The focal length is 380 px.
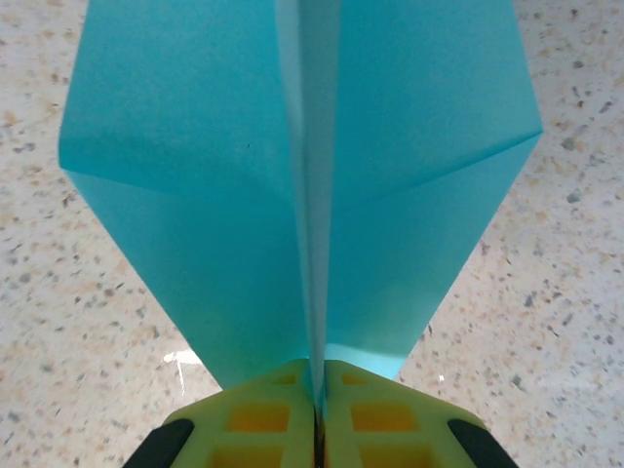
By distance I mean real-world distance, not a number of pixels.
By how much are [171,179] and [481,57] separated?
8.7 centimetres

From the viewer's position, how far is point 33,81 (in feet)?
0.375

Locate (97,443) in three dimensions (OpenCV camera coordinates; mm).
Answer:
(-84, 80, 147)

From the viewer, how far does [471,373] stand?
13.8 cm

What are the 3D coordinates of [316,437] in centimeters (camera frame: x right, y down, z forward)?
(0.0, 3.3, 6.3)

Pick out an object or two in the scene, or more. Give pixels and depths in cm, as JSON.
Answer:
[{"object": "light-blue paper plane", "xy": [293, 166], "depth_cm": 9.4}]

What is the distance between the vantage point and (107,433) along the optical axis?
0.480 ft

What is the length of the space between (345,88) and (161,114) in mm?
46

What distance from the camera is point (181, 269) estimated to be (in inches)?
3.97

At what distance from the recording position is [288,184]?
9.4 cm

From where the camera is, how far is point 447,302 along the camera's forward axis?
0.131m

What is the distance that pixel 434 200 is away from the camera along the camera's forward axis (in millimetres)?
100

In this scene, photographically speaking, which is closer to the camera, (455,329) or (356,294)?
(356,294)

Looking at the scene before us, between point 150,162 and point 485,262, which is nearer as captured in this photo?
point 150,162

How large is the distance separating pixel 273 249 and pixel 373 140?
1.45 inches

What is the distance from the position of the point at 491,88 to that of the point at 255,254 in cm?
7.8

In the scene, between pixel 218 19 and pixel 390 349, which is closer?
pixel 218 19

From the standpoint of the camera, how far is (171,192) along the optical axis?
94 millimetres
